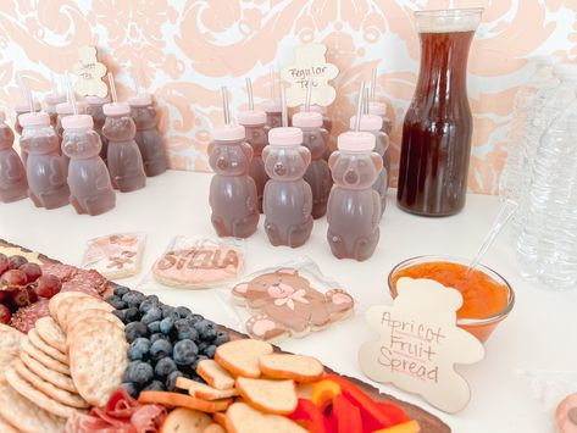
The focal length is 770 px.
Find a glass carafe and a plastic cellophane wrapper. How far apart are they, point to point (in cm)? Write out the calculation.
Glass carafe: pixel (438, 116), depth: about 89.9 cm
Plastic cellophane wrapper: pixel (289, 300), depth: about 74.1 cm
Gap across the image: about 26.2 cm
Depth gap = 89.9 - 74.1 = 15.8 cm
Distance = sqrt(gap across the image^2 + depth gap^2) = sqrt(26.2^2 + 15.8^2) = 30.6 cm
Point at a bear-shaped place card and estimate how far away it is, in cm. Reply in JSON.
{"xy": [421, 344], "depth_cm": 62.9}
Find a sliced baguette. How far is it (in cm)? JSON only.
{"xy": [292, 367], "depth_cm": 62.5}
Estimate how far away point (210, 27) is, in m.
1.07
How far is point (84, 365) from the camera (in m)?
0.62
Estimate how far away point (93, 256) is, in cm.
85.4
